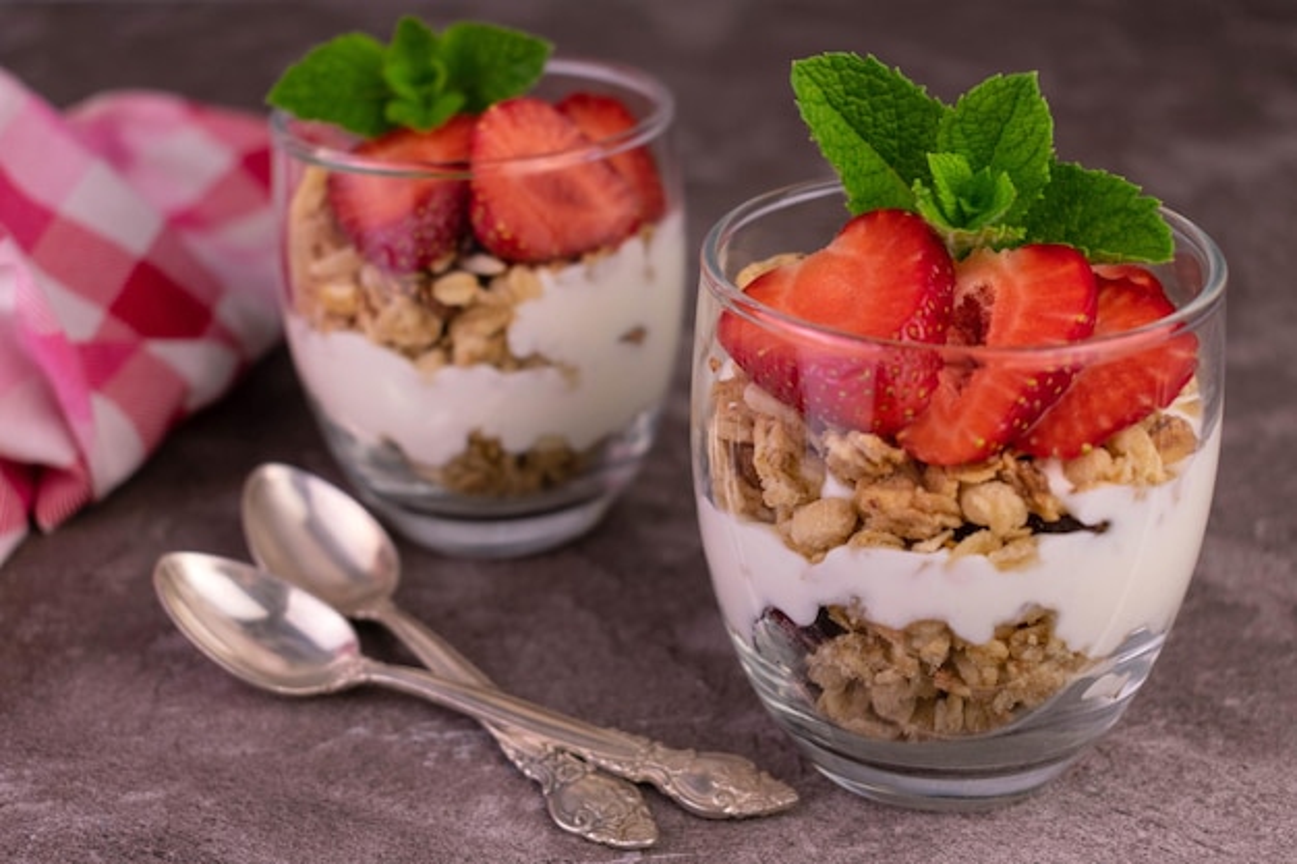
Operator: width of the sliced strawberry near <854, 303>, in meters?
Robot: 0.034 meters.
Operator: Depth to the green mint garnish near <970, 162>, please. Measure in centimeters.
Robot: 42.2 centimeters.
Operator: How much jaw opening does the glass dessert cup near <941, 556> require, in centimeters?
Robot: 8.2 centimeters.
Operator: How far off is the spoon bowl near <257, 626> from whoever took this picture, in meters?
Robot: 0.479 meters.
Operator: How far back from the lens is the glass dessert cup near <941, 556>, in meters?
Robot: 0.399 meters.
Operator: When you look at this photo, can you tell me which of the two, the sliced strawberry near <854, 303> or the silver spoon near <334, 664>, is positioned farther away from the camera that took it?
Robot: The silver spoon.
